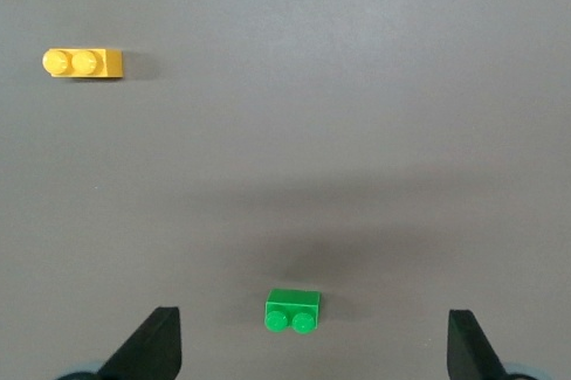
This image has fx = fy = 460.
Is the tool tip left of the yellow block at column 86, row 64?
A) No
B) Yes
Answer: A) No
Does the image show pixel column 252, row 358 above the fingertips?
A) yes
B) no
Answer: B) no
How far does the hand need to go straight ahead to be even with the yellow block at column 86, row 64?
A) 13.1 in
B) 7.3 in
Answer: A) 13.1 in
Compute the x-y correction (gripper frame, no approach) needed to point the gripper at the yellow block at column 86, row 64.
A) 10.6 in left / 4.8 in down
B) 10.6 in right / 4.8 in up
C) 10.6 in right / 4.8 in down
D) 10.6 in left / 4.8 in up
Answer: D) 10.6 in left / 4.8 in up
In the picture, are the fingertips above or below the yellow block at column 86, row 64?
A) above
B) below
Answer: B) below
